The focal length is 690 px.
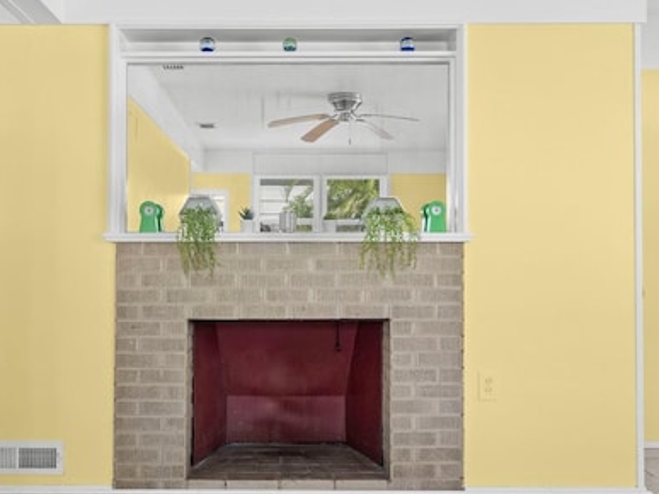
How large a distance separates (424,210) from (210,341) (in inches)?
48.9

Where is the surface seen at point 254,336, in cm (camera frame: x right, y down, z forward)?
(-39, 46, 352)

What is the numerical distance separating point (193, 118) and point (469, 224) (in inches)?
53.7

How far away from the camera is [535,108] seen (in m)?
3.24

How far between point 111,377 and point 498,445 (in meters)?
1.79

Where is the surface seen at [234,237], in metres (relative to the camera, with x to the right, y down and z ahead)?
(-0.44, -0.04, 3.11)

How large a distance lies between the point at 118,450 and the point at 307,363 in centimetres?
105

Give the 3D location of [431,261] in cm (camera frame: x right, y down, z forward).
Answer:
(46, 7, 318)

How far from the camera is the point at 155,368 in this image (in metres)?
3.10

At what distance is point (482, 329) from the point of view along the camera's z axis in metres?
3.20

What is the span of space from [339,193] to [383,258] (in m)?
0.36

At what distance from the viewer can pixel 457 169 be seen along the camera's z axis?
3237mm

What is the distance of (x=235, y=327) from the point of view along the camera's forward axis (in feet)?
11.4

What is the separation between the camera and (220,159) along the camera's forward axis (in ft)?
10.3

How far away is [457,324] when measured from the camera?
318 cm

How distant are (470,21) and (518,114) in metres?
0.48

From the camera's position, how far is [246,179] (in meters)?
3.16

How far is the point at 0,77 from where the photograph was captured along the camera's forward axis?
3071mm
